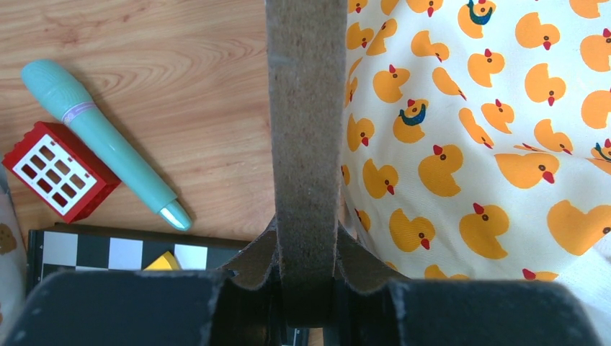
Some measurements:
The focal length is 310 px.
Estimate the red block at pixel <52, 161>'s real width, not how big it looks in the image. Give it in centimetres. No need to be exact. About 7 cm across.
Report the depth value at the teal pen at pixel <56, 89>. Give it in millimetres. About 321 mm from the camera.
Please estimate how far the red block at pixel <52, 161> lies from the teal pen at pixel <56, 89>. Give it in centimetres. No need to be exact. I get 8 cm.
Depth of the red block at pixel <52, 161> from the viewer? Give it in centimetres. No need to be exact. Approximately 34 cm.
